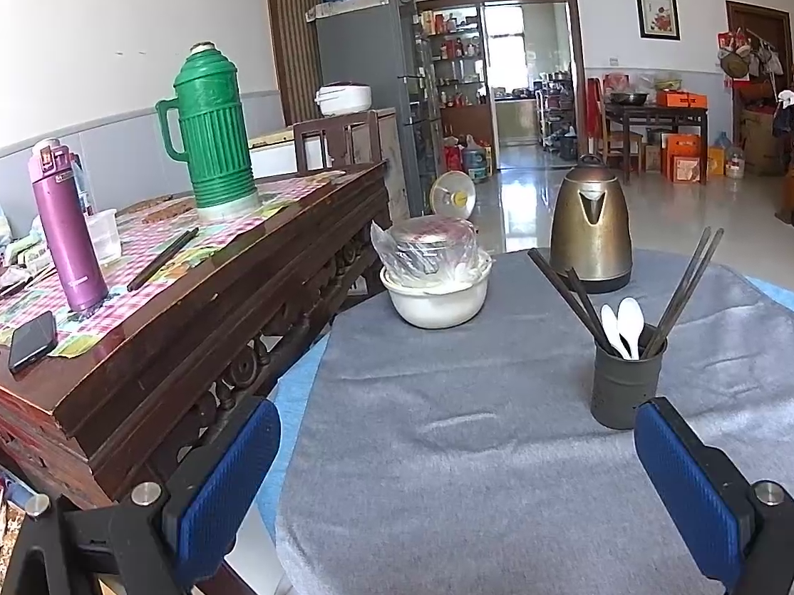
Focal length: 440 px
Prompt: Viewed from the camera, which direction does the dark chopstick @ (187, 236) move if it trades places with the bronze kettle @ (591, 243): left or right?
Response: Right.

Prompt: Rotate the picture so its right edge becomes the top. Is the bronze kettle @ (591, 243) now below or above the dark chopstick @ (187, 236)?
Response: Above.

